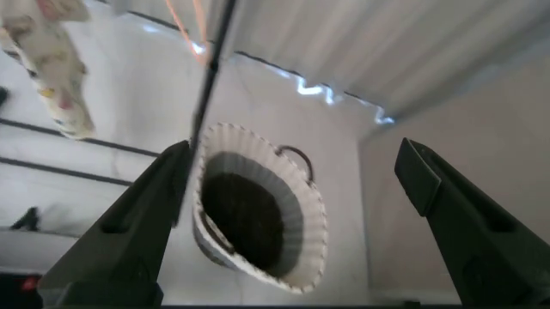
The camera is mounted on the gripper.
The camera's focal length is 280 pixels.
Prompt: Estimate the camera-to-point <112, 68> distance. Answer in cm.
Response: 125

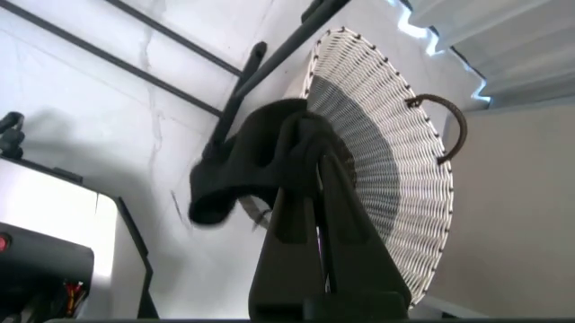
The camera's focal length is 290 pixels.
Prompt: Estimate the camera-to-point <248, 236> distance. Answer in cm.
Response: 88

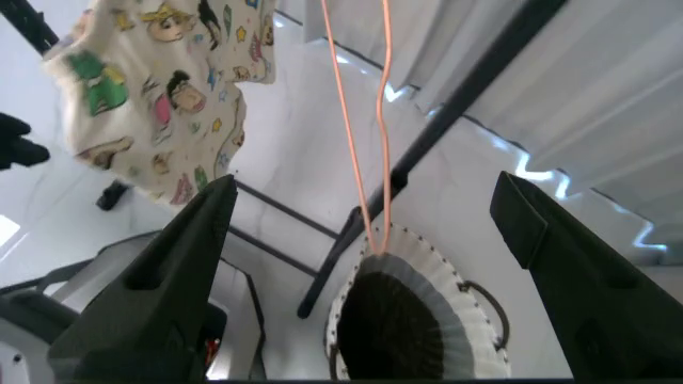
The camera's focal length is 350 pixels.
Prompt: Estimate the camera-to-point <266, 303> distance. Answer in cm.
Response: 109

